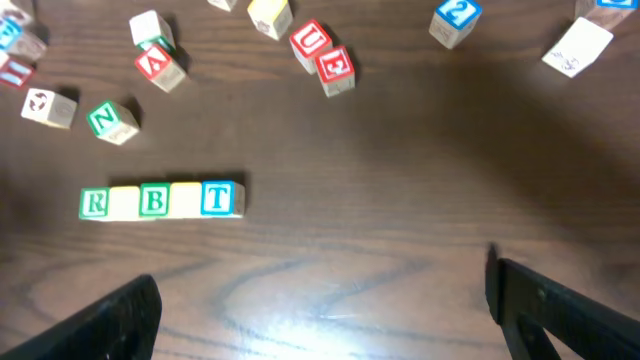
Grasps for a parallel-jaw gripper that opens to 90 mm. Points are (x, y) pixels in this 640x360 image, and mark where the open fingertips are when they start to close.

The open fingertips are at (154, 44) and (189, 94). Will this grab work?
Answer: No

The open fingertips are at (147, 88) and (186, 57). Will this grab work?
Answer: Yes

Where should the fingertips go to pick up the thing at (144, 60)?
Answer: [[148, 90], [185, 55]]

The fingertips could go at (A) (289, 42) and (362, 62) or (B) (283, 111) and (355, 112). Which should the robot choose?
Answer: A

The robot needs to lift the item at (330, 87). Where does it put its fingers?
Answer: [[303, 82], [349, 48]]

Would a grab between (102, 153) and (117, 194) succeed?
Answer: No

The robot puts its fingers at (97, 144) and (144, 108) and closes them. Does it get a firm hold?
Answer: Yes

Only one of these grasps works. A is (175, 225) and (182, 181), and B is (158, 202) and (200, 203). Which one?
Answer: A

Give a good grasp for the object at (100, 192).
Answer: [[167, 229], [170, 176]]

